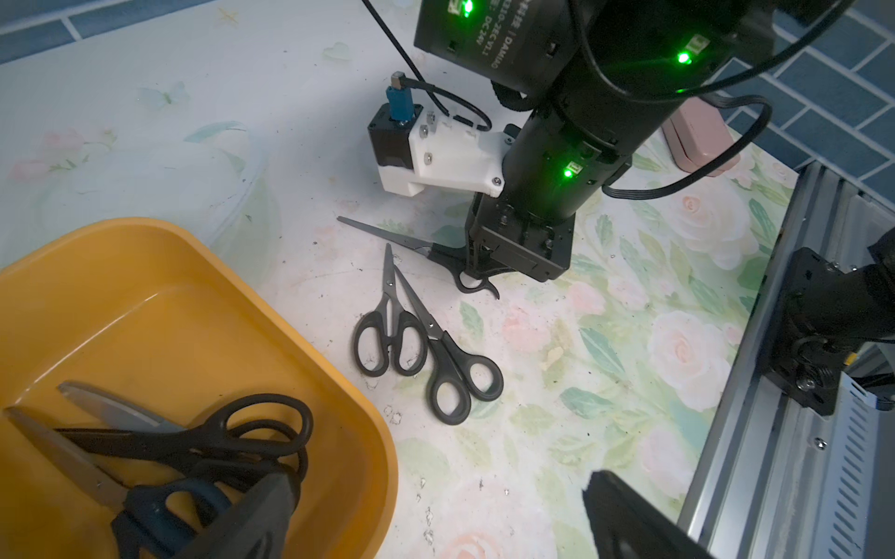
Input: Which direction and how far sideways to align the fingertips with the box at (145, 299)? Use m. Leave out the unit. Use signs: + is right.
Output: -0.211
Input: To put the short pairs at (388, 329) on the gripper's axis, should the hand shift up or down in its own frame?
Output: down
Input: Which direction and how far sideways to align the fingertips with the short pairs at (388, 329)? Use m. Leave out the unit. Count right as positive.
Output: -0.041
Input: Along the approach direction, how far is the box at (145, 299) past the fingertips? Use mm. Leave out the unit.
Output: 140
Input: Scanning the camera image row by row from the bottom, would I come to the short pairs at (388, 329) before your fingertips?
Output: no
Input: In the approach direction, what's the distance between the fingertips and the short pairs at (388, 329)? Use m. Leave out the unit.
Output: 0.157
